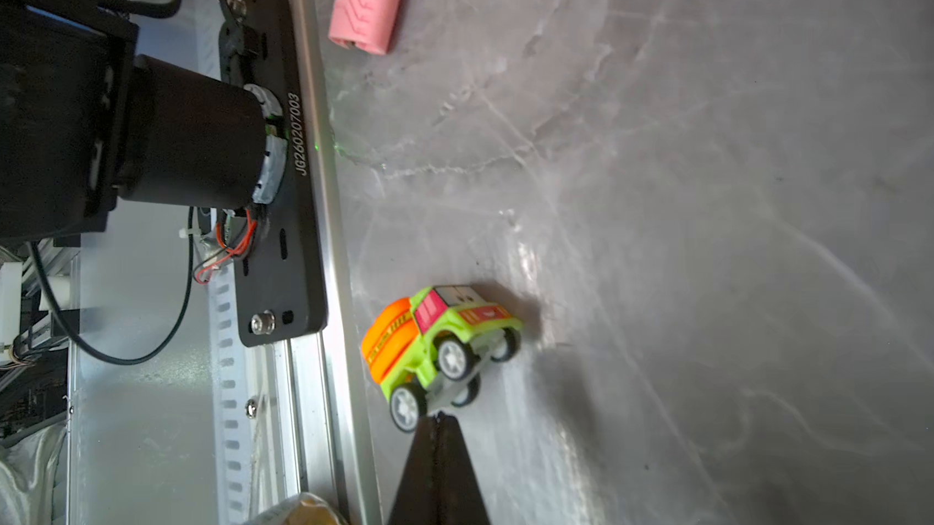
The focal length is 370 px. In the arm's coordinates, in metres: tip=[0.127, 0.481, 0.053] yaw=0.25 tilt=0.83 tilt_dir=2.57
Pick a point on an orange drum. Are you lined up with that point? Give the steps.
Orange drum: at (392, 333)
Where the gripper would land if lowered straight down: (499, 393)
Error right in the image ≈ -0.026 m
Error up in the image ≈ 0.020 m
Image right, in the arm's axes = (cos(yaw), sin(yaw)) = (cos(0.25), sin(0.25)) = (0.969, 0.247)
Image up, in the arm's axes = (-sin(yaw), cos(yaw)) = (-0.247, 0.969)
Move = error right · image right + error up · image up = -0.026 · (0.969, 0.247) + 0.020 · (-0.247, 0.969) = (-0.030, 0.013) m
New position = tip + move = (0.127, 0.481) + (-0.030, 0.013) = (0.097, 0.494) m
Distance to move = √((-0.030)² + 0.013²) = 0.033 m
Lined up (within 0.02 m)? 0.033 ≥ 0.02, so no
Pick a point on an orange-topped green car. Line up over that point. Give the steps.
Orange-topped green car: at (433, 337)
Where the gripper would land if lowered straight down: (499, 393)
Error right in the image ≈ -0.009 m
Error up in the image ≈ 0.020 m
Image right, in the arm's axes = (cos(yaw), sin(yaw)) = (cos(0.25), sin(0.25)) = (0.969, 0.247)
Image up, in the arm's axes = (-sin(yaw), cos(yaw)) = (-0.247, 0.969)
Move = error right · image right + error up · image up = -0.009 · (0.969, 0.247) + 0.020 · (-0.247, 0.969) = (-0.014, 0.017) m
New position = tip + move = (0.127, 0.481) + (-0.014, 0.017) = (0.113, 0.498) m
Distance to move = √((-0.014)² + 0.017²) = 0.022 m
Lined up before the move (within 0.02 m)? 0.022 ≥ 0.02, so no
